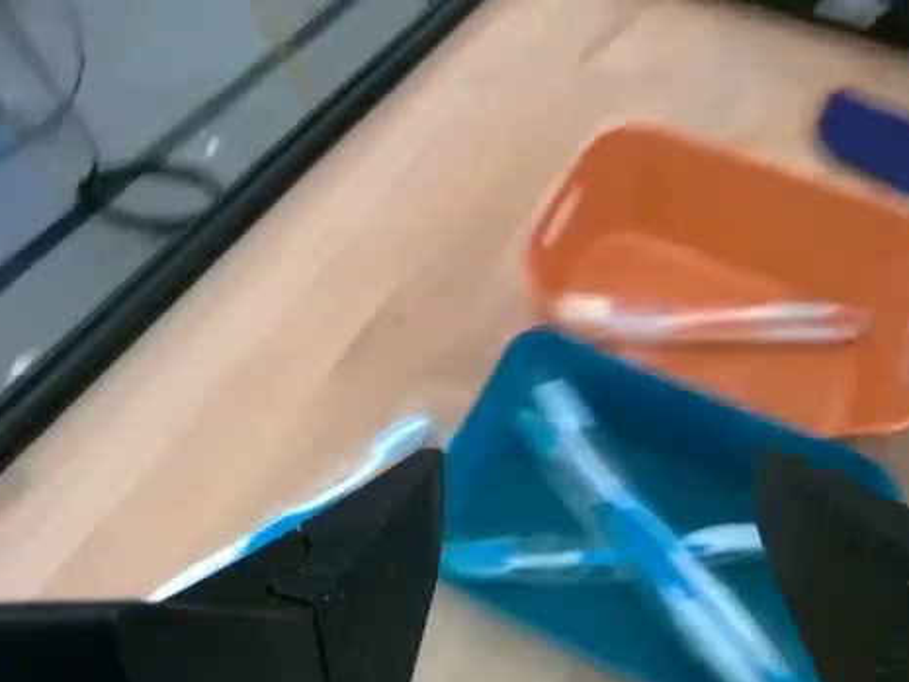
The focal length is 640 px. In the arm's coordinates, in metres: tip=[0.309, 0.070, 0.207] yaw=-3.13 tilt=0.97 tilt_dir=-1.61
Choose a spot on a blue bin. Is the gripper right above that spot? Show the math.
Blue bin: pixel (685, 442)
Spot straight below the gripper: (528, 674)
Error right in the picture: about 0.075 m
Error up in the picture: about 0.100 m
Picture right, in the arm's axes = (cos(yaw), sin(yaw)) = (cos(-3.13), sin(-3.13)) = (-1.000, -0.012)
Picture up, in the arm's axes = (-sin(yaw), cos(yaw)) = (0.012, -1.000)
Move = error right * picture right + error up * picture up = 0.075 * (-1.000, -0.012) + 0.100 * (0.012, -1.000) = (-0.074, -0.101) m
Goal = tip + move = (0.309, 0.070) + (-0.074, -0.101) = (0.235, -0.031) m
Distance to move = sqrt((-0.074)^2 + (-0.101)^2) = 0.125 m
Lined up (within 0.02 m)? 0.125 >= 0.02, so no
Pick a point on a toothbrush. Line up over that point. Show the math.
Toothbrush: pixel (730, 643)
Spot straight below the gripper: (528, 674)
Error right in the picture: about 0.081 m
Error up in the picture: about 0.006 m
Picture right, in the arm's axes = (cos(yaw), sin(yaw)) = (cos(-3.13), sin(-3.13)) = (-1.000, -0.012)
Picture up, in the arm's axes = (-sin(yaw), cos(yaw)) = (0.012, -1.000)
Move = error right * picture right + error up * picture up = 0.081 * (-1.000, -0.012) + 0.006 * (0.012, -1.000) = (-0.081, -0.007) m
Goal = tip + move = (0.309, 0.070) + (-0.081, -0.007) = (0.228, 0.063) m
Distance to move = sqrt((-0.081)^2 + (-0.007)^2) = 0.081 m
Already lined up (within 0.02 m)? 0.081 >= 0.02, so no
